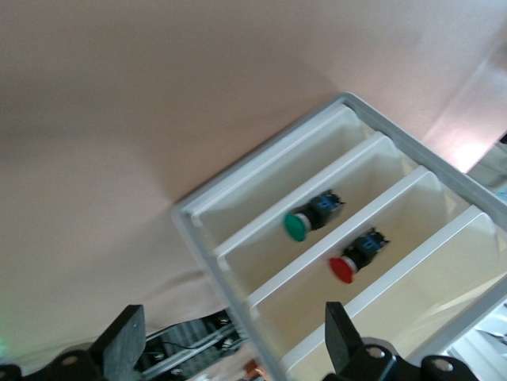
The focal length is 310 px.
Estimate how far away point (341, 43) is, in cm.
34.1
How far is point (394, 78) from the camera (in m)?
0.45
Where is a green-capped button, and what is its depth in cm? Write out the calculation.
Location: (310, 218)
Edges: (287, 232), (338, 197)
Apparent span = √((338 − 287)² + (232 − 197)²) = 62 px
Actual span ≈ 7.1 cm
Distance = focal length × actual span / apparent span = 310 × 7.1 / 62 = 35.5 cm
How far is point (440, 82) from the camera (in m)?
0.55
